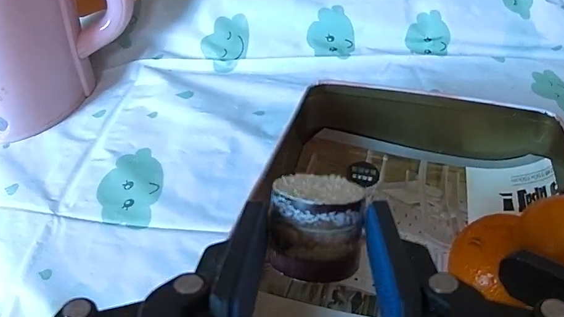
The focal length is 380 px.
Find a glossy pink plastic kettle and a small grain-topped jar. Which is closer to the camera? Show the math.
Glossy pink plastic kettle: at (16, 44), depth ≈ 22.0 cm
Small grain-topped jar: at (317, 211), depth ≈ 11.3 cm
Comparison: 11.3 < 22.0
Answer: small grain-topped jar
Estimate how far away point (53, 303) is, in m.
0.137
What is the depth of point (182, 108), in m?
0.269
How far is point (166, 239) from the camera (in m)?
0.179
